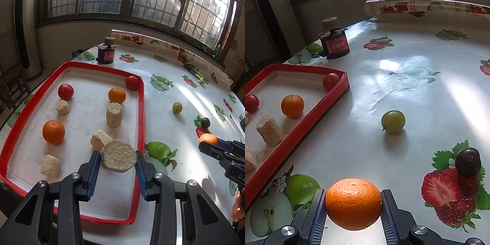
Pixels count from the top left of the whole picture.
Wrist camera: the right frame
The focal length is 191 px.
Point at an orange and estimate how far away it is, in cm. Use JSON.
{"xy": [353, 204], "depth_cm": 10.3}
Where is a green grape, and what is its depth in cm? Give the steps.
Location: (393, 122)
Edges: (393, 110), (393, 135)
Apparent size = 135 - 110 = 25 px
True size ≈ 2.8 cm
Distance from the camera = focal length · true size / apparent size = 191 · 2.8 / 25 = 21.4 cm
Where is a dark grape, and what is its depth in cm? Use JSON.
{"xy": [467, 161], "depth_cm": 14.9}
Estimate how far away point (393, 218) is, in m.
0.090
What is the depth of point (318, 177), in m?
0.202
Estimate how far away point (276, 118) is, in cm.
28.4
